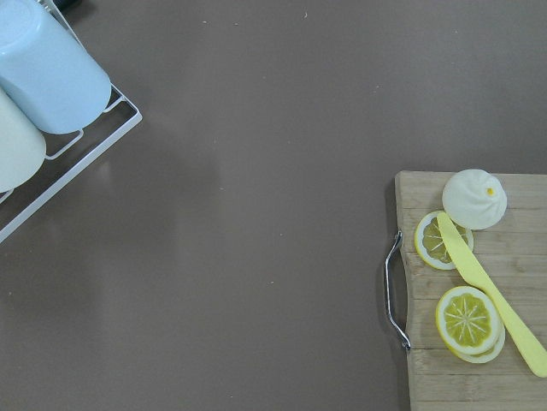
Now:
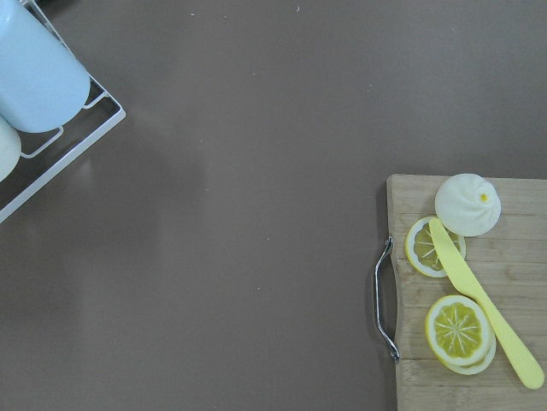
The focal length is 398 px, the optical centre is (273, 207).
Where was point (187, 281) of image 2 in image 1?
[203, 276]
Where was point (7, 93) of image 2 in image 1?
[35, 96]
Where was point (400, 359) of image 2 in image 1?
[411, 349]
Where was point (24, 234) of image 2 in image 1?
[46, 232]
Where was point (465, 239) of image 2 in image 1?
[472, 232]
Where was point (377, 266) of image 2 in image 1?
[387, 260]
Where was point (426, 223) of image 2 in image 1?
[434, 218]
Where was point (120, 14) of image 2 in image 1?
[135, 22]
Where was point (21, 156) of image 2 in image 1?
[45, 157]
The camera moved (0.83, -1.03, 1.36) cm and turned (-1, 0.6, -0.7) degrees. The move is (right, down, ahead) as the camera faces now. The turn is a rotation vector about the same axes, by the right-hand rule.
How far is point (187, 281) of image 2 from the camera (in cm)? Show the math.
In image 1: (203, 276)
Lens distortion: small
Without the rotation = (203, 276) rotated by (1, -0.6, 0.7) degrees = (198, 268)
Shift in y = 268 - 281 = -13 px
Pixels from centre = 268 - 207 = 61 px
Depth = (focal length * move down - pixels from centre * move ahead) / shift = (398 * (-1.03) - 61 * 1.36) / (-13) = (-409.94 - 82.96) / (-13) = -492.9 / (-13) = 37.9 cm
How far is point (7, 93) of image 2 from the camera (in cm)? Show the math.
In image 1: (35, 96)
Lens distortion: small
Without the rotation = (35, 96) rotated by (1, -0.6, 0.7) degrees = (30, 85)
Shift in x = 30 - 7 = 23 px
Pixels from centre = 30 - 273 = -243 px
Depth = (focal length * move right - pixels from centre * move ahead) / shift = (398 * 0.83 - (-243) * 1.36) / 23 = (330.34 - (-330.48)) / 23 = 660.82 / 23 = 28.7 cm
